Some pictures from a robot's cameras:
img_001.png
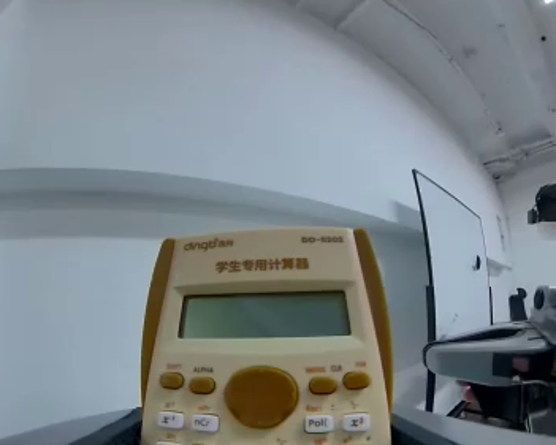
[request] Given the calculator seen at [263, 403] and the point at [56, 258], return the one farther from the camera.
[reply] the point at [56, 258]
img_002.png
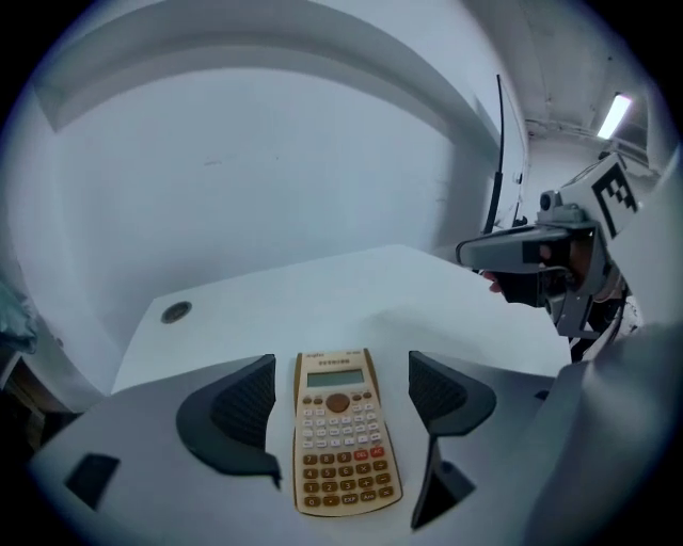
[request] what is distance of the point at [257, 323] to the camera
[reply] about 24.5 cm
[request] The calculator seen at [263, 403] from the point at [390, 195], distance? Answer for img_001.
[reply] about 133.4 cm
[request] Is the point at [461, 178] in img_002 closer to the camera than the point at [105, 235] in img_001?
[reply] no
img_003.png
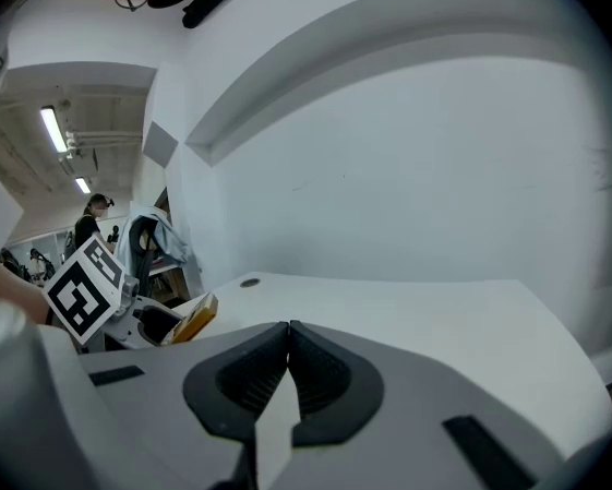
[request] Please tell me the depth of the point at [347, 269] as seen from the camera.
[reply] about 54.0 cm
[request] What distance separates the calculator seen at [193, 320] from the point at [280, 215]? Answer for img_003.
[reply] about 53.7 cm
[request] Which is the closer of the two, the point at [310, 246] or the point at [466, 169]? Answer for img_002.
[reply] the point at [310, 246]
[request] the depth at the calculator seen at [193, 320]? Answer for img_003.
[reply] about 14.3 cm
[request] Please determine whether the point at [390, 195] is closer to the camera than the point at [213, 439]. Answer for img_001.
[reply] no
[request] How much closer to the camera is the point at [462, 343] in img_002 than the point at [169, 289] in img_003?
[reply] 216.0 cm
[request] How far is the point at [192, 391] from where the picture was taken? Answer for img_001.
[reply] about 6.9 cm
